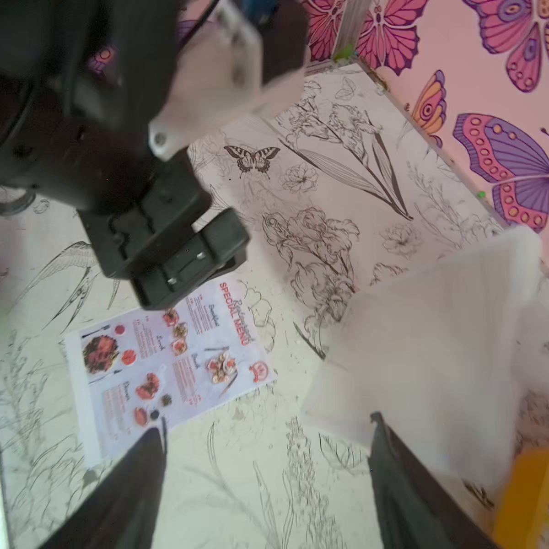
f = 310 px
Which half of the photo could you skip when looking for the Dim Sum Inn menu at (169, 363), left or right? Right.
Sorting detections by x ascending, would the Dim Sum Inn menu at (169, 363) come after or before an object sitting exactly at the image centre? Before.
